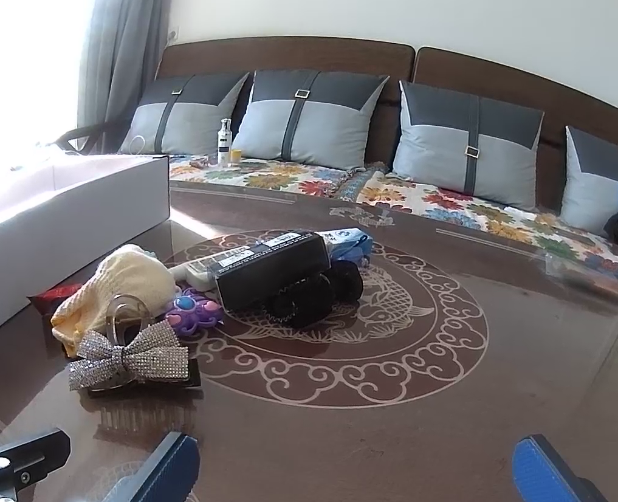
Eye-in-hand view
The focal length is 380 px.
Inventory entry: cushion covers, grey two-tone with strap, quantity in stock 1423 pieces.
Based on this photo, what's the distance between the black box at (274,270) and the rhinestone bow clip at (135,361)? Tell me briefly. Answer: I'd say 14.8 centimeters.
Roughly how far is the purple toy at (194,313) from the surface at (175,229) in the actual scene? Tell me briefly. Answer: Roughly 26.2 centimeters in a straight line.
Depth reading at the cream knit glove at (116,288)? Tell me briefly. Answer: About 23.9 centimeters.
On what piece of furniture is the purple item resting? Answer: On the table
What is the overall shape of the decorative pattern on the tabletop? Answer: Circular
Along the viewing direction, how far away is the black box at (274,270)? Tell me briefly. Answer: Around 31.8 centimeters.
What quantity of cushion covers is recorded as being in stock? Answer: 1423 pieces
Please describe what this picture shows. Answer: Several small items, including a sparkling bow, a cream knitted item and a black box, lie on a dark patterned table beside a white box, with a cushioned wooden sofa behind.
